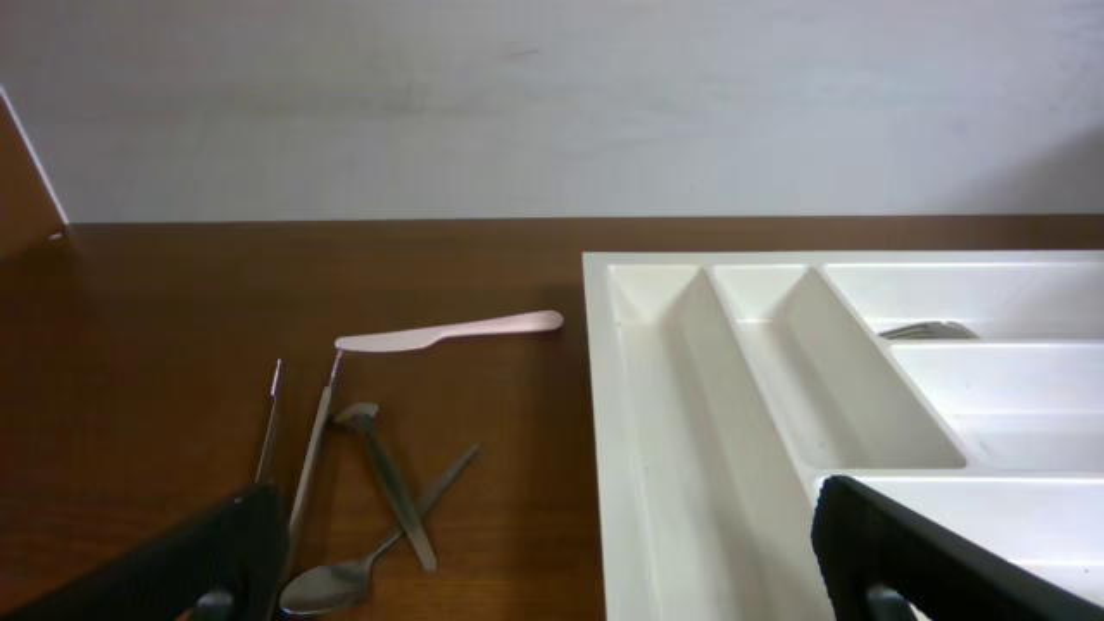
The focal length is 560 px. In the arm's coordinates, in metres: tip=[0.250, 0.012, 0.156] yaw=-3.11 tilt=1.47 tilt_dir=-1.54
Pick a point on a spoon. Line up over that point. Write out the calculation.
Spoon: at (332, 587)
Going straight down, the gripper lands: below the image
Error right in the image ≈ -0.104 m
Error up in the image ≈ 0.088 m
Image right, in the arm's axes = (cos(yaw), sin(yaw)) = (cos(-3.11), sin(-3.11)) = (-1.000, -0.032)
Image up, in the arm's axes = (-sin(yaw), cos(yaw)) = (0.032, -1.000)
Move = error right * image right + error up * image up = -0.104 * (-1.000, -0.032) + 0.088 * (0.032, -1.000) = (0.107, -0.085) m
Goal = tip + move = (0.250, 0.012) + (0.107, -0.085) = (0.357, -0.073) m
Distance to move = sqrt(0.107^2 + (-0.085)^2) = 0.137 m
Lined up before the move (within 0.02 m)? 0.137 >= 0.02, so no
